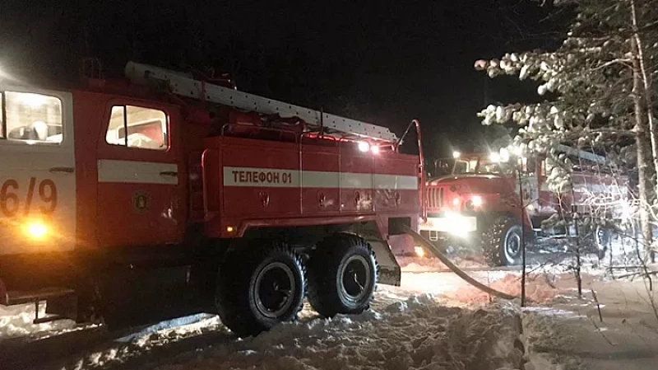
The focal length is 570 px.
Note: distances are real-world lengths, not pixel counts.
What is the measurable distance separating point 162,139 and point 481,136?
71.5 ft

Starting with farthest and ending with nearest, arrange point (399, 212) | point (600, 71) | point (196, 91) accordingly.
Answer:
point (600, 71)
point (399, 212)
point (196, 91)

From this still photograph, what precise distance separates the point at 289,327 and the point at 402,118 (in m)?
22.3

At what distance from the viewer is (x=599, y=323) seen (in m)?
6.51

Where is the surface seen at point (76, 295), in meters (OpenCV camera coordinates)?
(-2.60, 1.13, 5.89)

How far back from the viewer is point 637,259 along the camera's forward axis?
10805mm

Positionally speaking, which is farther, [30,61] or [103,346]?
[30,61]

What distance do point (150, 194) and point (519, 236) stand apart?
988 centimetres

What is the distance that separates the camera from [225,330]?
735cm

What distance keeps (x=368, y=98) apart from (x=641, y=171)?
16.4 metres

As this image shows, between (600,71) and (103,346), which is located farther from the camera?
(600,71)

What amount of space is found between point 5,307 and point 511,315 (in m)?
6.90

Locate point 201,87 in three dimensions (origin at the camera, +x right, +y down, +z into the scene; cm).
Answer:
(-163, -124, 730)

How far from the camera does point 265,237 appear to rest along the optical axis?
729 cm

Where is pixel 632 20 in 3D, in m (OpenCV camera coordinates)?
(5.37, -2.91, 10.12)

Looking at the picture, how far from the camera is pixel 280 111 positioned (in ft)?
26.9

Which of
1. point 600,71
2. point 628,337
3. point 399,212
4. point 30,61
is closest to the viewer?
point 628,337

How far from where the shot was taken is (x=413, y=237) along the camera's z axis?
9.68 metres

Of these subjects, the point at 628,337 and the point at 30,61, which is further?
the point at 30,61

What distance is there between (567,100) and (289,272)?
656 cm

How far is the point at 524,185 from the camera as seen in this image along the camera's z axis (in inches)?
549

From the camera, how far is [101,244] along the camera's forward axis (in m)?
5.95

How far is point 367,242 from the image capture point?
28.6ft
